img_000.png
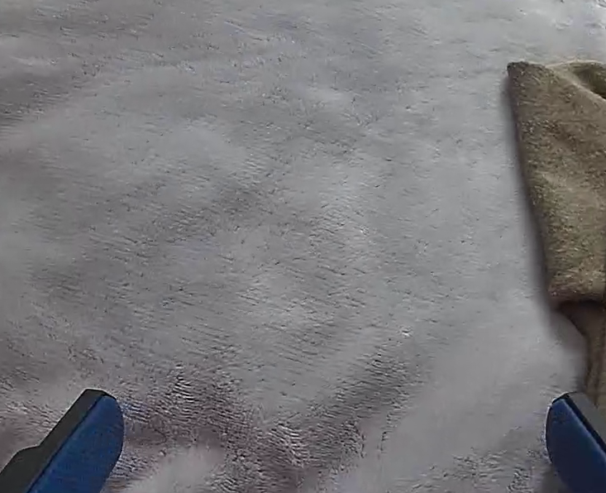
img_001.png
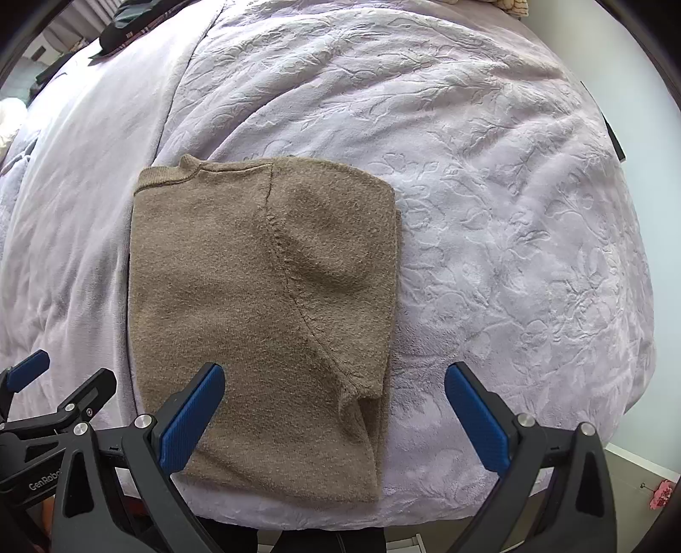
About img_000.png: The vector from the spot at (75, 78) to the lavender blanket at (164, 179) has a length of 8.2 cm.
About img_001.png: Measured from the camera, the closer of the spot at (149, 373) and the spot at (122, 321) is the spot at (149, 373).
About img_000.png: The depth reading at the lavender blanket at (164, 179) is 21.4 cm.
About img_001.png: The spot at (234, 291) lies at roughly 18.6 cm from the camera.
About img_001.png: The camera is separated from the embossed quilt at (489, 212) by 20.9 cm.
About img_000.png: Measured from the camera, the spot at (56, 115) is 22.3 cm away.
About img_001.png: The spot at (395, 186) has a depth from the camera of 21.2 cm.
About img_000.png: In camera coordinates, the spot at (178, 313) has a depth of 18.9 cm.
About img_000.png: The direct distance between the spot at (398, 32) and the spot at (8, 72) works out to 22.0 cm.
